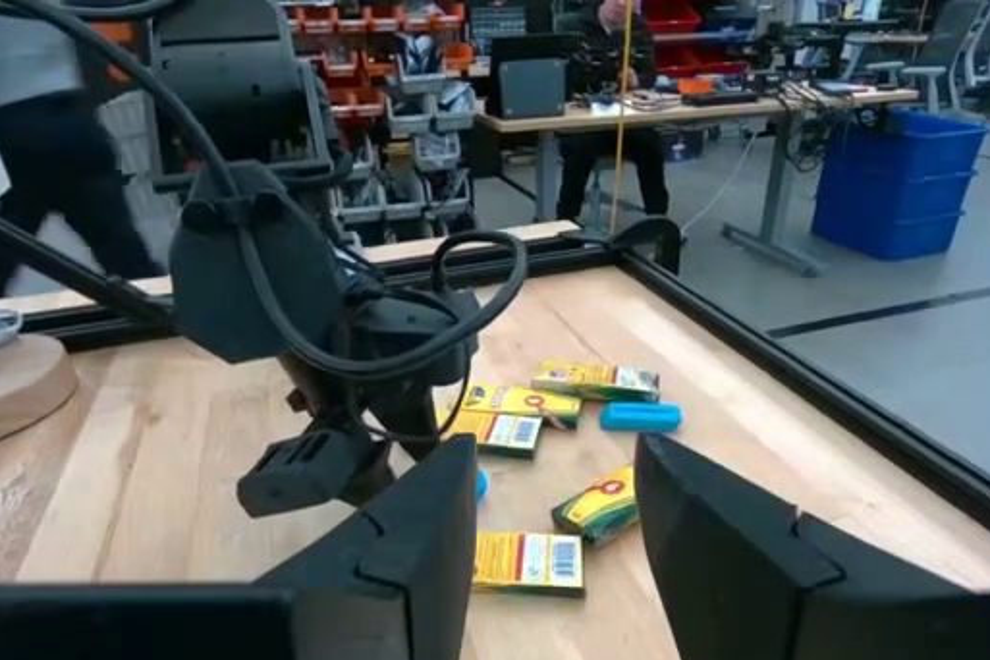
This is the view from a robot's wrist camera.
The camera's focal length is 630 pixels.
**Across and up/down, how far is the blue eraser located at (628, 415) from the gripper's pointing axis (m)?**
Right by 0.085 metres, down by 0.146 metres.

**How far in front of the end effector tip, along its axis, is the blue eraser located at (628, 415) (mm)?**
About 311 millimetres.

